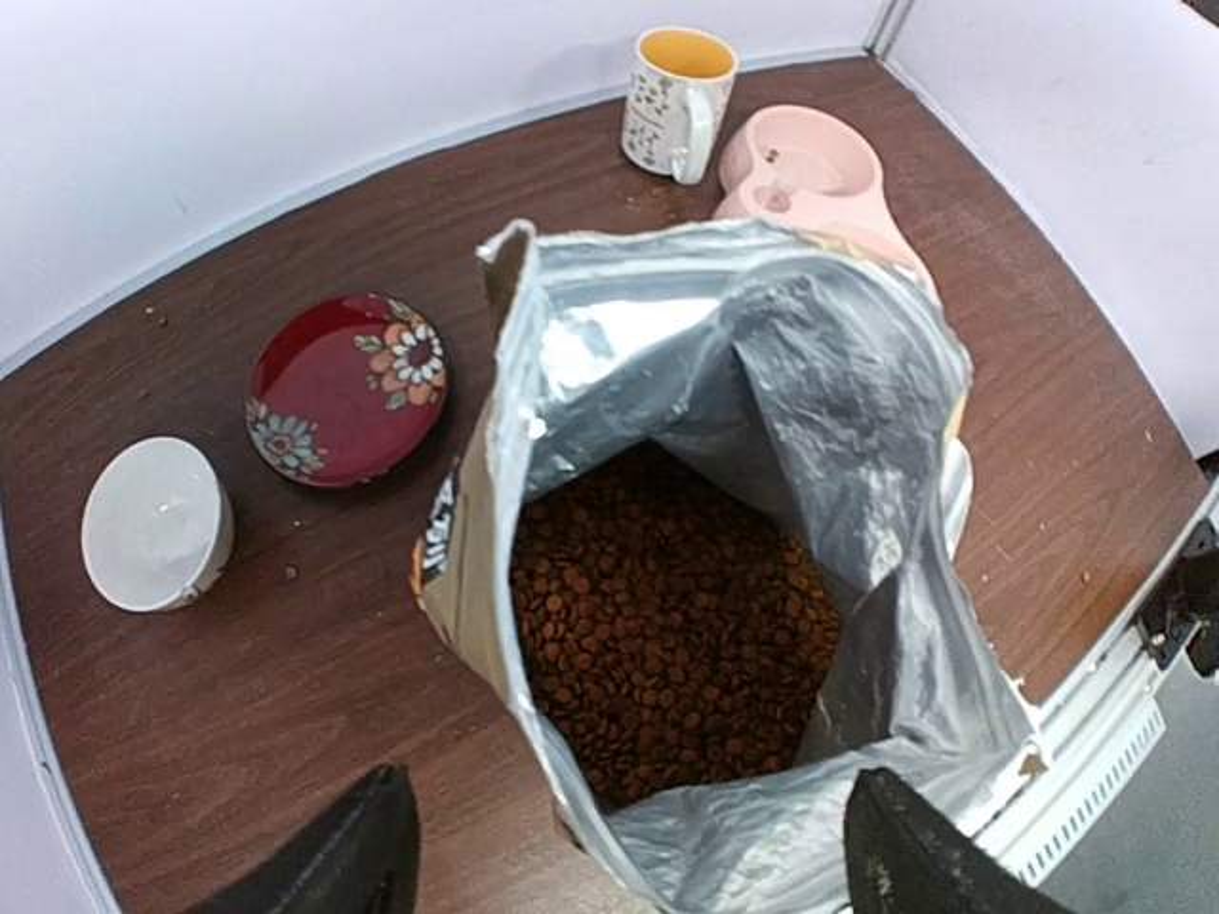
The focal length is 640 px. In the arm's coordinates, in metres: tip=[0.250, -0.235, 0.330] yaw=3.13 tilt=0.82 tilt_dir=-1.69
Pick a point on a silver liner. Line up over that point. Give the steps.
Silver liner: pixel (789, 366)
Spot straight below the gripper: (581, 752)
Error right in the picture ≈ 0.056 m
Error up in the picture ≈ 0.122 m
Picture right, in the arm's axes = (cos(yaw), sin(yaw)) = (cos(3.13), sin(3.13)) = (-1.000, 0.012)
Picture up, in the arm's axes = (-sin(yaw), cos(yaw)) = (-0.012, -1.000)
Move = error right × picture right + error up × picture up = 0.056 × (-1.000, 0.012) + 0.122 × (-0.012, -1.000) = (-0.057, -0.121) m
Goal = tip + move = (0.250, -0.235) + (-0.057, -0.121) = (0.193, -0.356) m
Distance to move = √((-0.057)² + (-0.121)²) = 0.134 m
Lined up to begin with (within 0.02 m)? 0.134 ≥ 0.02, so no
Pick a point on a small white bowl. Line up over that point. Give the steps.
Small white bowl: pixel (159, 513)
Spot straight below the gripper: (581, 752)
Error right in the picture ≈ -0.308 m
Error up in the picture ≈ 0.127 m
Picture right, in the arm's axes = (cos(yaw), sin(yaw)) = (cos(3.13), sin(3.13)) = (-1.000, 0.012)
Picture up, in the arm's axes = (-sin(yaw), cos(yaw)) = (-0.012, -1.000)
Move = error right × picture right + error up × picture up = -0.308 × (-1.000, 0.012) + 0.127 × (-0.012, -1.000) = (0.306, -0.131) m
Goal = tip + move = (0.250, -0.235) + (0.306, -0.131) = (0.556, -0.366) m
Distance to move = √(0.306² + (-0.131)²) = 0.333 m
Lined up to begin with (within 0.02 m)? 0.333 ≥ 0.02, so no
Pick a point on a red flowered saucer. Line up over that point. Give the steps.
Red flowered saucer: pixel (349, 385)
Spot straight below the gripper: (581, 752)
Error right in the picture ≈ -0.179 m
Error up in the picture ≈ 0.242 m
Picture right, in the arm's axes = (cos(yaw), sin(yaw)) = (cos(3.13), sin(3.13)) = (-1.000, 0.012)
Picture up, in the arm's axes = (-sin(yaw), cos(yaw)) = (-0.012, -1.000)
Move = error right × picture right + error up × picture up = -0.179 × (-1.000, 0.012) + 0.242 × (-0.012, -1.000) = (0.176, -0.244) m
Goal = tip + move = (0.250, -0.235) + (0.176, -0.244) = (0.426, -0.479) m
Distance to move = √(0.176² + (-0.244)²) = 0.301 m
Lined up to begin with (within 0.02 m)? 0.301 ≥ 0.02, so no
